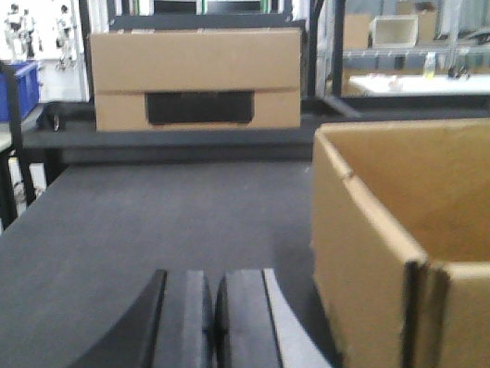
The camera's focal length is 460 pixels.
10 cm of clearance, enough for the carton at (137,66)? (yes/no)

no

What's the distance to the carton at (137,66) from the camera position?

101.3 cm

how long is the carton at (137,66)

46.2 cm

